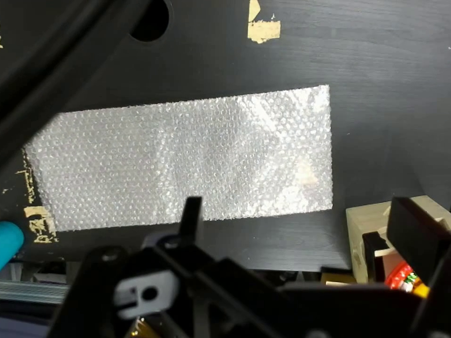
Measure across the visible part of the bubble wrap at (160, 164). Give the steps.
Physical size ≈ 51.7 cm
Edges: (35, 178), (330, 147)
Apparent size = √((330 - 35)² + (178 - 147)²) = 297 px
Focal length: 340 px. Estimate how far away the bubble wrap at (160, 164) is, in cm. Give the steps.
Depth = focal length × physical size / apparent size = 340 × 51.7 / 297 = 59.2 cm
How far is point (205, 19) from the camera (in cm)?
52.7
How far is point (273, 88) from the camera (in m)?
0.558
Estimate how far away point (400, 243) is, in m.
0.151
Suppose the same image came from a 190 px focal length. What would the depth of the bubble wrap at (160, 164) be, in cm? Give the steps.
Depth = focal length × physical size / apparent size = 190 × 51.7 / 297 = 33.1 cm
